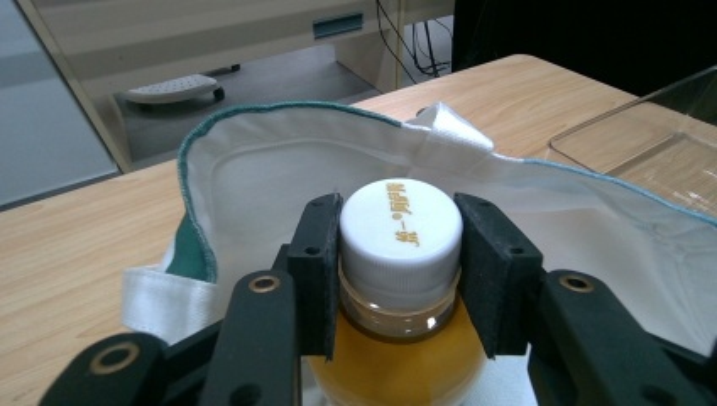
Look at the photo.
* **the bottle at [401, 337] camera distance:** 8.3 centimeters
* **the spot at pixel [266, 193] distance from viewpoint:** 17.0 centimeters
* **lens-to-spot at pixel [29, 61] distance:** 99.8 centimeters
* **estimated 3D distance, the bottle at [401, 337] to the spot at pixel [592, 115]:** 47.5 centimeters
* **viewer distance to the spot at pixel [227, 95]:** 181.8 centimeters
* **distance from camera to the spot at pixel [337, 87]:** 186.8 centimeters
